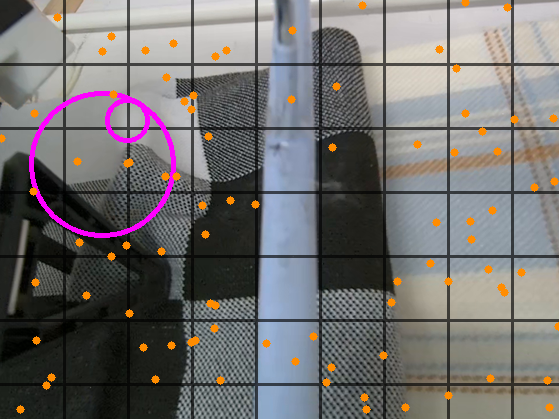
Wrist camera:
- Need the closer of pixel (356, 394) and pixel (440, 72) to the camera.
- Weighing pixel (356, 394) against pixel (440, 72) for camera distance, the nearer is pixel (356, 394).
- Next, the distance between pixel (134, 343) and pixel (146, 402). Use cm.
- As the crow flies, pixel (134, 343) to pixel (146, 402) is 2.6 centimeters.
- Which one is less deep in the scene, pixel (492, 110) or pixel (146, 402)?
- Checking pixel (492, 110) against pixel (146, 402), the one with less depth is pixel (146, 402).
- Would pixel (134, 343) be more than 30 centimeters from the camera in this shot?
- No
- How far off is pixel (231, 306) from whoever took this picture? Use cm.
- The image puts pixel (231, 306) at a depth of 18.2 centimeters.
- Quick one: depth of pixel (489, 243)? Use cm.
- From the viewpoint of this photo, pixel (489, 243) is 18.4 centimeters away.
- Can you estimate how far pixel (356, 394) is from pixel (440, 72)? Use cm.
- The distance of pixel (440, 72) from pixel (356, 394) is about 18.7 centimeters.
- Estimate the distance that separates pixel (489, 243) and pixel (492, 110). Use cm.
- The segment joining pixel (489, 243) and pixel (492, 110) has a length of 7.9 centimeters.
